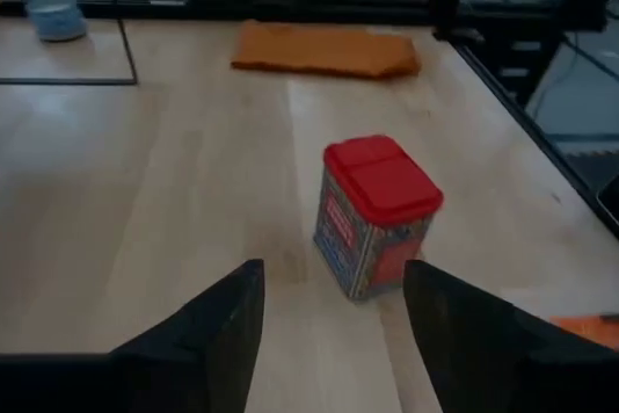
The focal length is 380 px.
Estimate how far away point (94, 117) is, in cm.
36.8
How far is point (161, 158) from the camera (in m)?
0.330
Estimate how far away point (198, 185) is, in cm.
30.8
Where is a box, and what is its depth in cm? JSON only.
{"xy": [380, 197], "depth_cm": 19.0}
